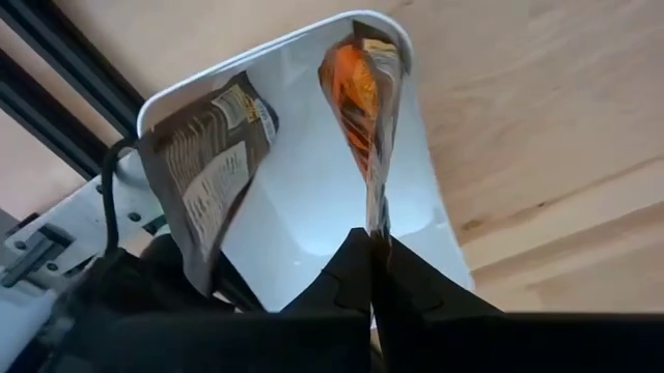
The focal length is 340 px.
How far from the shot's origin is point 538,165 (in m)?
0.249

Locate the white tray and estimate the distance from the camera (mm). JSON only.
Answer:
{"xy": [310, 197], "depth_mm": 268}

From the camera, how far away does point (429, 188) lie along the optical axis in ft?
0.858

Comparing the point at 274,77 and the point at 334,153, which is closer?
the point at 274,77

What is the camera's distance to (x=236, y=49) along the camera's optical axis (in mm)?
212

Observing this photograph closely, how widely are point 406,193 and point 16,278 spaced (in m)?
0.328

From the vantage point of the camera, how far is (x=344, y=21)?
0.199 metres

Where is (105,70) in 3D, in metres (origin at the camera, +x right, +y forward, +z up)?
(-0.148, 0.214, 0.077)

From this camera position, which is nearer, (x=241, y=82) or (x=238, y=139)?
(x=238, y=139)

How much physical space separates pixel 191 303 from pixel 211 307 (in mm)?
12

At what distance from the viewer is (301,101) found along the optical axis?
0.226 metres

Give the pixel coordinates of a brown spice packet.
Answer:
(365,98)

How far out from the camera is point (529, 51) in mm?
206

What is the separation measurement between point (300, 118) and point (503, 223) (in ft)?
0.617

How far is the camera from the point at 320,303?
6.1cm

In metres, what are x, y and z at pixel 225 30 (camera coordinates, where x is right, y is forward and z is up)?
(-0.067, 0.206, 0.098)

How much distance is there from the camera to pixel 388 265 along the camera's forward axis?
0.257ft

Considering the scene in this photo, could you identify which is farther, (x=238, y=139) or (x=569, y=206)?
(x=569, y=206)

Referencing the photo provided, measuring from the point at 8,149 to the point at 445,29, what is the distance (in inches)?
13.01
